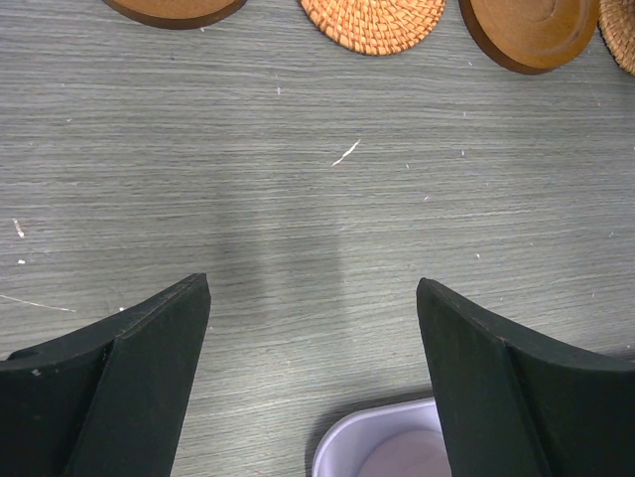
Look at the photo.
For the point at column 487, row 143 versus the point at column 125, row 237, the deeper object is the point at column 487, row 143.
In this image, the depth of the tabletop at pixel column 299, row 198 is roughly 23.7 cm.
The camera is separated from the point at column 470, row 457 by 9.8 cm.
The camera's distance to the point at column 571, row 291 comes out to 28.2 cm.
The real-world distance between the tabletop at pixel column 299, row 198 and the point at column 125, row 237 is approximately 10.0 cm.
Relative to the camera, the point at column 193, row 460 sits at a depth of 21.9 cm.
